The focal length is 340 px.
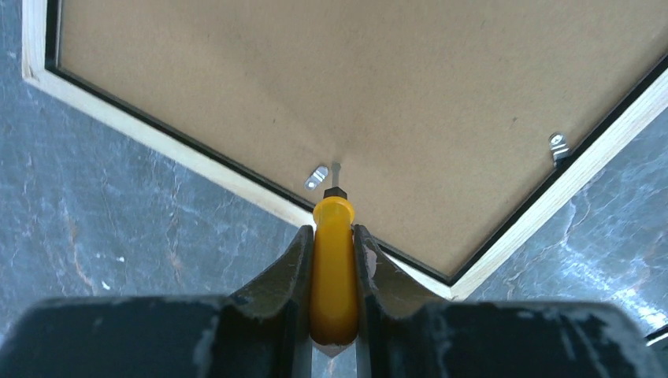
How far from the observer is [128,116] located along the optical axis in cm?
22.1

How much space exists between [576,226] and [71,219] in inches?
15.97

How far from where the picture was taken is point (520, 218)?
0.210 m

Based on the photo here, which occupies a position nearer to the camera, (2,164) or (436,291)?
(436,291)

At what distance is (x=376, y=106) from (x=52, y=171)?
274 millimetres

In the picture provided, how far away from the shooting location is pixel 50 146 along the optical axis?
268mm

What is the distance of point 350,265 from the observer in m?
0.118

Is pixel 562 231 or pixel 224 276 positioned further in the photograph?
pixel 224 276

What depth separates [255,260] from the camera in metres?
0.287

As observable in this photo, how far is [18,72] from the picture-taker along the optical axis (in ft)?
0.797

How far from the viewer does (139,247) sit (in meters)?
0.304

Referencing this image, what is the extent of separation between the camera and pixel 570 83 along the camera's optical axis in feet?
0.583

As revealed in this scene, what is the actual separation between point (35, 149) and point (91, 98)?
0.337ft

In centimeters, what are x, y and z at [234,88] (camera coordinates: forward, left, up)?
(21.0, 6.5, 6.3)

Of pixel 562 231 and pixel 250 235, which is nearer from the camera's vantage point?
pixel 562 231

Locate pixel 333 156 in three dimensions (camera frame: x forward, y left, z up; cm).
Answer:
(22.0, 0.4, 2.2)

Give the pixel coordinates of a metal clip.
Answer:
(317, 177)

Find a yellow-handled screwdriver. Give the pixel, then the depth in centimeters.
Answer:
[334, 260], 11.9 centimeters

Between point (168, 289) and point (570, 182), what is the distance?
338 mm
